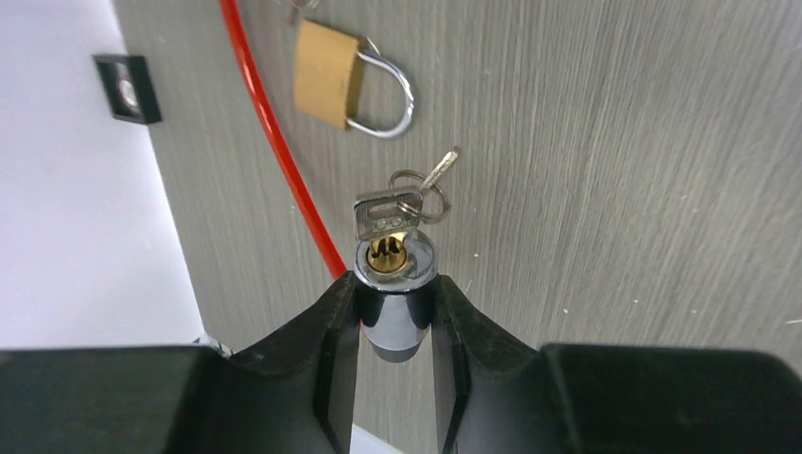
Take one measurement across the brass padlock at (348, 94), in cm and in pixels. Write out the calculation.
Physical span ≈ 5.8 cm
Edge pixels: (337, 126), (364, 49)
Span in pixels = √((364 − 337)² + (126 − 49)²) = 82 px
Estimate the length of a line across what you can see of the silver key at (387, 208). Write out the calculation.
Physical span ≈ 1.4 cm
Edge pixels: (384, 190), (391, 233)
Span in pixels = √((391 − 384)² + (233 − 190)²) = 44 px
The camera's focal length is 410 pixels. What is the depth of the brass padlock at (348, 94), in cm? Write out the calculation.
Distance from the camera = focal length × physical span ÷ span in pixels = 410 × 5.8 ÷ 82 = 29.0 cm
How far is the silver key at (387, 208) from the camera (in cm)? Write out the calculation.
Distance from the camera = focal length × physical span ÷ span in pixels = 410 × 1.4 ÷ 44 = 13.0 cm
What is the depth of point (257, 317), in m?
0.521
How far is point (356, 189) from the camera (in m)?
0.343
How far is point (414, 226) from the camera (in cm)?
13.0
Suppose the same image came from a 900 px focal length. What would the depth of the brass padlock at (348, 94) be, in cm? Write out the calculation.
Distance from the camera = focal length × physical span ÷ span in pixels = 900 × 5.8 ÷ 82 = 63.7 cm
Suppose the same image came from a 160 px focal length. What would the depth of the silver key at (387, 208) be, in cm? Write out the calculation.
Distance from the camera = focal length × physical span ÷ span in pixels = 160 × 1.4 ÷ 44 = 5.1 cm
